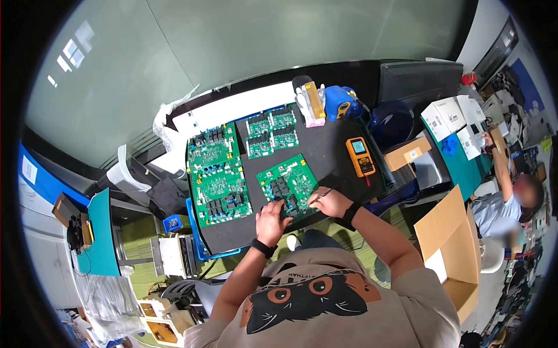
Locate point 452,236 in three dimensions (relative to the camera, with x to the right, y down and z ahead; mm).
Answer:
(752, 280, 544)

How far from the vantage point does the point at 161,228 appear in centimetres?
128.6

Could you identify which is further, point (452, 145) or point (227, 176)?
point (452, 145)

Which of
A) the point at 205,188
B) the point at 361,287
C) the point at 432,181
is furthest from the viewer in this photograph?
the point at 432,181

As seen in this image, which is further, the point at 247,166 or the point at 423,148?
the point at 423,148

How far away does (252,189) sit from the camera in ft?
1.898

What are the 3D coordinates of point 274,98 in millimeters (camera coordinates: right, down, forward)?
(-94, -423, 900)

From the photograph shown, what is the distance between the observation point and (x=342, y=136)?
2.099 ft

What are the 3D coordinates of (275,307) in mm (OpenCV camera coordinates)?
(-23, 195, 212)

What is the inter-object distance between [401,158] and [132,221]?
2188 mm

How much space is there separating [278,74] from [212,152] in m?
0.606

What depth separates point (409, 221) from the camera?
1.465m

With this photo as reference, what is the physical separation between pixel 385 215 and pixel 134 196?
2.016 metres

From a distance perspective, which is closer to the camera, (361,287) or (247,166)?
(361,287)

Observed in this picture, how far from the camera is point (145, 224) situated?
4.404 feet

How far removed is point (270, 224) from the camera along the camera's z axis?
0.466 meters

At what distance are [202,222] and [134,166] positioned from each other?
0.899 meters

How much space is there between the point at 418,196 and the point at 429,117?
0.561 m

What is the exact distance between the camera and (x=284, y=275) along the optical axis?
0.317 metres

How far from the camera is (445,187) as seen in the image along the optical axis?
147.7cm

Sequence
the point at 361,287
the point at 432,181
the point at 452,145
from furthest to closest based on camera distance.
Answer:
the point at 432,181
the point at 452,145
the point at 361,287

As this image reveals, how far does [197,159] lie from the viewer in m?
0.572

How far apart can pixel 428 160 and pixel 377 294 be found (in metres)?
1.174
